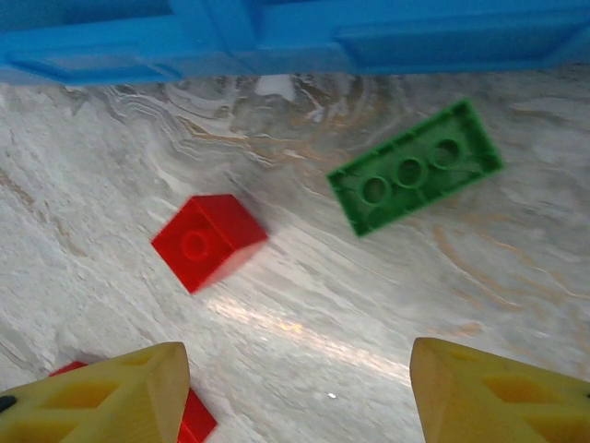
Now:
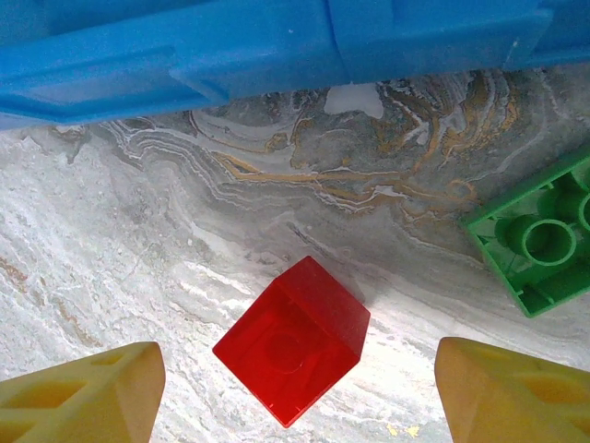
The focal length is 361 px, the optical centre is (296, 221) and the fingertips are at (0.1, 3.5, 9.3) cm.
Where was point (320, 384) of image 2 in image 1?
[215, 267]
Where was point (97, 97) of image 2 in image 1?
[93, 68]
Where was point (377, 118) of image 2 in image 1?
[290, 101]
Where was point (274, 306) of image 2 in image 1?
[190, 215]
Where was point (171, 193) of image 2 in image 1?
[145, 144]
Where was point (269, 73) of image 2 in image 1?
[201, 63]
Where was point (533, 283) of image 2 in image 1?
[364, 218]
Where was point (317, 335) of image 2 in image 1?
[218, 236]
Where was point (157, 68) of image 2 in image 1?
[127, 54]
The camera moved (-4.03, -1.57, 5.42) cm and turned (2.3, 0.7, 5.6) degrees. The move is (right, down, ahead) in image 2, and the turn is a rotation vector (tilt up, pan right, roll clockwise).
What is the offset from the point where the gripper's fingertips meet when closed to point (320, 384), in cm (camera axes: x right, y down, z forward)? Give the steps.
Same point in image 1: (215, 267)
Lens distortion: small
Corrected for the turn = (215, 267) rotated by (-2.3, -0.7, -5.6) degrees = (215, 290)
Disparity in x = 215 − 320 = -105 px
Pixels from centre = 215 − 296 = -81 px
Depth = (focal length × move right − pixels from centre × move ahead) ÷ disparity = (361 × (-4.03) − (-81) × 5.42) ÷ (-105) = (-1454.83 − (-439.02)) ÷ (-105) = -1015.81 ÷ (-105) = 9.7 cm
Right of the camera = (x − centre x) × depth ÷ focal length = (320 − 296) × 9.7 ÷ 361 = 0.6 cm
Down from the camera = (y − centre y) × depth ÷ focal length = (384 − 221) × 9.7 ÷ 361 = 4.4 cm
Offset = (right, down, depth) − fingertips = (0.6, 4.4, 9.7) − (0.1, 3.5, 9.3) = (0.5, 0.9, 0.4) cm
If I closed now, would that point be between the fingertips? yes
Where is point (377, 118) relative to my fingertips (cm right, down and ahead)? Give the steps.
Same point in image 1: (290, 101)
Lens distortion: small
Corrected for the turn = (290, 101) rotated by (-2.3, -0.7, -5.6) degrees = (275, 118)
Disparity in x = 275 − 377 = -102 px
Pixels from centre = 275 − 296 = -21 px
Depth = (focal length × move right − pixels from centre × move ahead) ÷ disparity = (361 × (-4.03) − (-21) × 5.42) ÷ (-102) = (-1454.83 − (-113.82)) ÷ (-102) = -1341.01 ÷ (-102) = 13.1 cm
Right of the camera = (x − centre x) × depth ÷ focal length = (377 − 296) × 13.1 ÷ 361 = 2.9 cm
Down from the camera = (y − centre y) × depth ÷ focal length = (118 − 221) × 13.1 ÷ 361 = -3.7 cm
Offset = (right, down, depth) − fingertips = (2.9, -3.7, 13.1) − (0.1, 3.5, 9.3) = (2.8, -7.2, 3.8) cm
If I closed now, would that point be between the fingertips? no
